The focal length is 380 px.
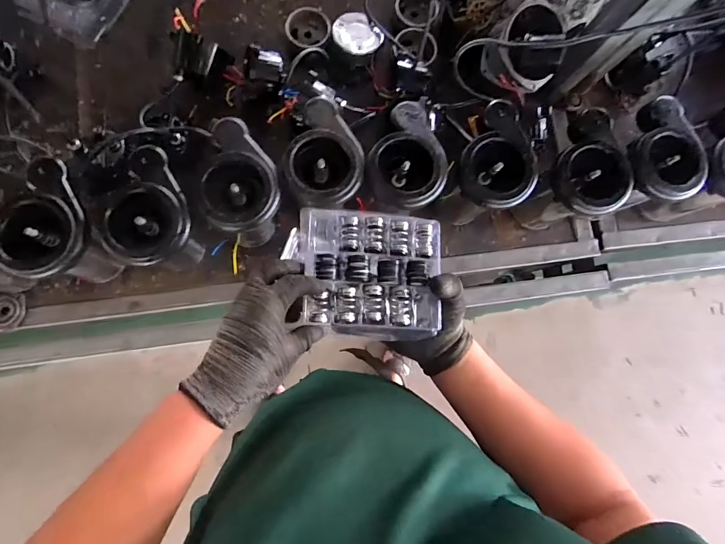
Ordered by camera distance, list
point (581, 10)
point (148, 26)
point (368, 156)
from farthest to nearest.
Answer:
point (148, 26) → point (581, 10) → point (368, 156)

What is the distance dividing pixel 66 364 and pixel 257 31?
142.5 centimetres

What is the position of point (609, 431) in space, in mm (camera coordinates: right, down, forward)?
(988, 642, 1600)

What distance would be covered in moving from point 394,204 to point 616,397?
4.694ft

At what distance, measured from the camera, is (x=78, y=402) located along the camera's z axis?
1479 millimetres

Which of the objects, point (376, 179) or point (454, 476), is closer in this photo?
point (454, 476)

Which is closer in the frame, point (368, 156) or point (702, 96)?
point (368, 156)

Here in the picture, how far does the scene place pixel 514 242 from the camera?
79.9 cm

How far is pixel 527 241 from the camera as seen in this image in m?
0.790

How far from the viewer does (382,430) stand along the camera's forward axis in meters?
0.363

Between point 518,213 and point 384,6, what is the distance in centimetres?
54.4

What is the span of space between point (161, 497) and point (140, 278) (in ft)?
1.578

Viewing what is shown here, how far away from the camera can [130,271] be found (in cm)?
69.0

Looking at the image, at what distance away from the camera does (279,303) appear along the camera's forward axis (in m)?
0.360

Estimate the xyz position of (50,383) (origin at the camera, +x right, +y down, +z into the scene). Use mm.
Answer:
(-1201, 427, 1410)

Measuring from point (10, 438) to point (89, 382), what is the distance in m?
0.289

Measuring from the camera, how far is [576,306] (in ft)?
5.334

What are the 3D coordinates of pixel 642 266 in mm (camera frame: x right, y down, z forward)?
(519, -10, 744)

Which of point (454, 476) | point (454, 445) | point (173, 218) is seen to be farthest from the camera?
point (173, 218)

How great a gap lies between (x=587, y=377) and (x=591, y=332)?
0.192 metres

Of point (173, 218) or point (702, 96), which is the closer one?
point (173, 218)

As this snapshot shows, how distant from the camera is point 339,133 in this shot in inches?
23.06

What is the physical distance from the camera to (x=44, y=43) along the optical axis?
2.430 feet
